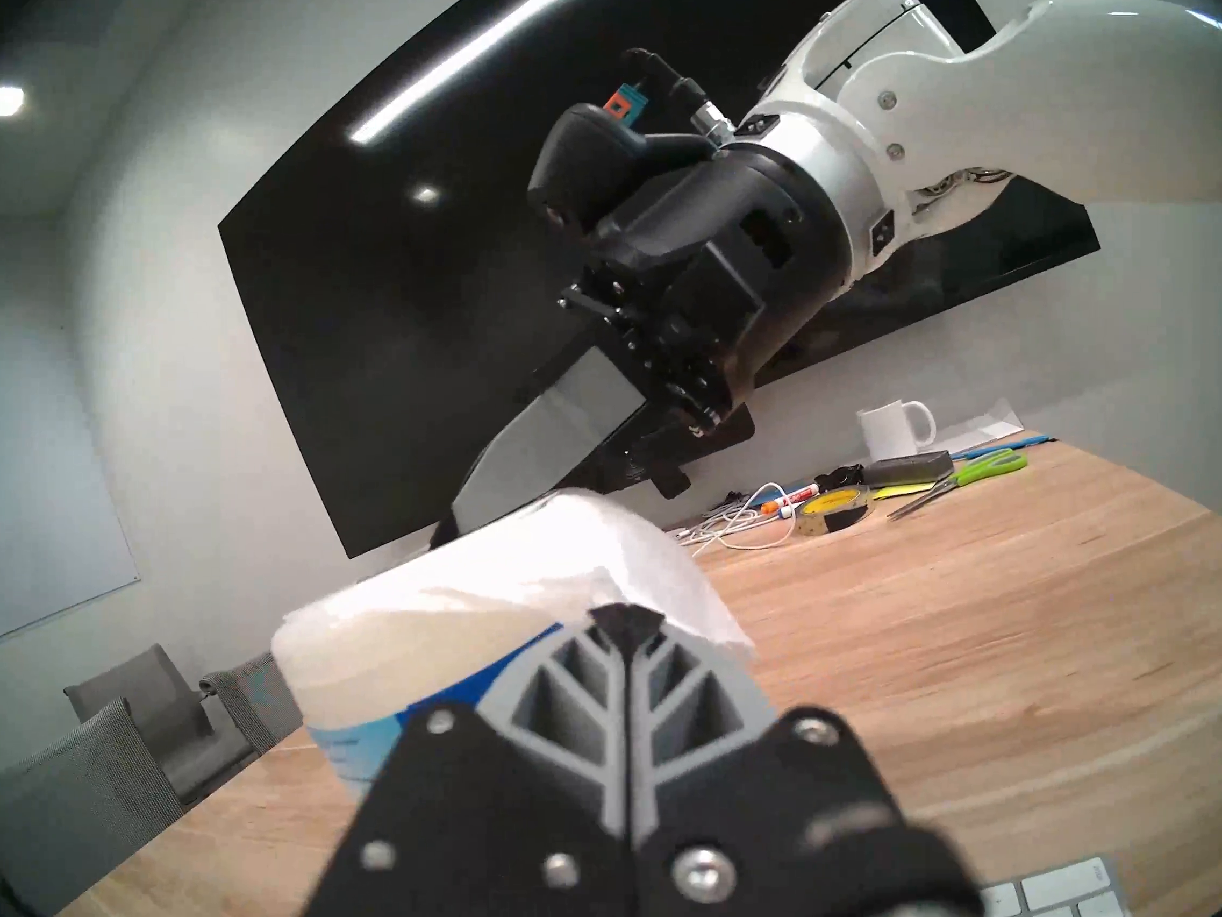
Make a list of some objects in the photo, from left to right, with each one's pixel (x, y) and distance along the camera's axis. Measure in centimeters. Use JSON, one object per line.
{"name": "gray office chair", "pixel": [198, 748], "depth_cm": 170.5}
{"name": "gray office chair", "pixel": [256, 694], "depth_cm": 77.5}
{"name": "white wipes container", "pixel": [356, 661], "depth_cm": 12.2}
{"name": "white cable", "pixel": [743, 517], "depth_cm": 92.6}
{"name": "yellow tape roll", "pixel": [835, 510], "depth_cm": 67.7}
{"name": "white mug", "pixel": [888, 432], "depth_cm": 83.9}
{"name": "green scissors", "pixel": [995, 463], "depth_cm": 61.5}

